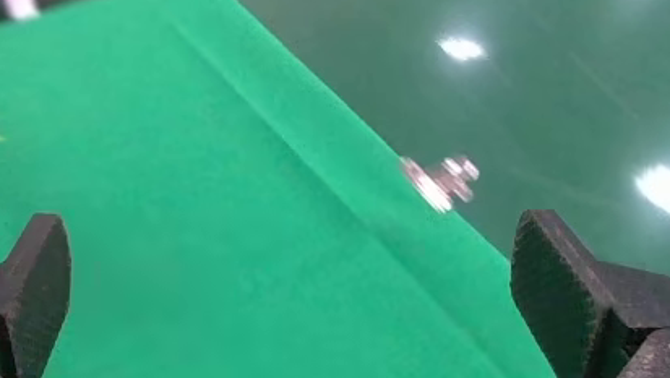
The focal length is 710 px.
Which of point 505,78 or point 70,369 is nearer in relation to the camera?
point 70,369

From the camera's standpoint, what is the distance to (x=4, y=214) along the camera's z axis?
0.733m

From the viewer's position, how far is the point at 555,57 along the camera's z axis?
2.804 ft

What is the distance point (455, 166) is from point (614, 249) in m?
0.170

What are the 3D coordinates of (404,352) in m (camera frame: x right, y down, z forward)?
(0.055, 0.135, 0.593)

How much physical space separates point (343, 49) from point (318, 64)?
0.038m

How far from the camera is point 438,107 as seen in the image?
0.809 metres

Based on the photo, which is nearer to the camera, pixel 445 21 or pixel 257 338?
pixel 257 338

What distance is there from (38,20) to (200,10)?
0.253m

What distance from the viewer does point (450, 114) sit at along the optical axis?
2.620ft

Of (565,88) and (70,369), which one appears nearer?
(70,369)

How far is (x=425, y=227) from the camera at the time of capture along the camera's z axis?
2.250 ft

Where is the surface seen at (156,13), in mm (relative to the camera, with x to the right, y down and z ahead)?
(-259, -253, 998)

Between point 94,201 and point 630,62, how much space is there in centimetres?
61.5

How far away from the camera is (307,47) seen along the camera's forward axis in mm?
920

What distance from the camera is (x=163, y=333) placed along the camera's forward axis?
0.617 m

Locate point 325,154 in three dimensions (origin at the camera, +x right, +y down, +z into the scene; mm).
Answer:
(-13, -37, 769)

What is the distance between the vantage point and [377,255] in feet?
2.187

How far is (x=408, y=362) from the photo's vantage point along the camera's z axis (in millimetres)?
586

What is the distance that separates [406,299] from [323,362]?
0.310ft

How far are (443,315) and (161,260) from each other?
269 mm
